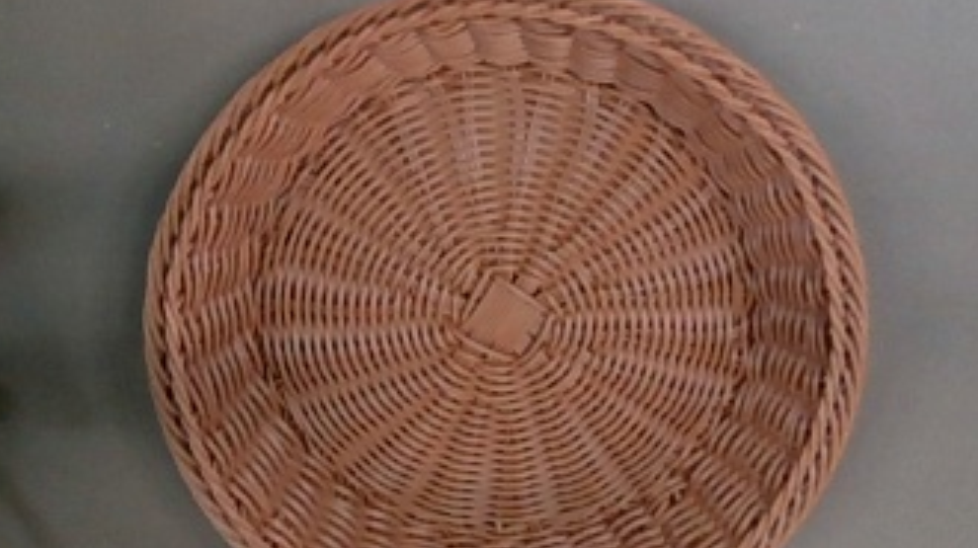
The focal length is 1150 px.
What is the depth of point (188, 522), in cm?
54.5
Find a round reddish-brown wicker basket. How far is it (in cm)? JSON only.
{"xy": [511, 324], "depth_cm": 51.3}
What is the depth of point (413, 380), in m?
0.52
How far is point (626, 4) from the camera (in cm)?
43.9
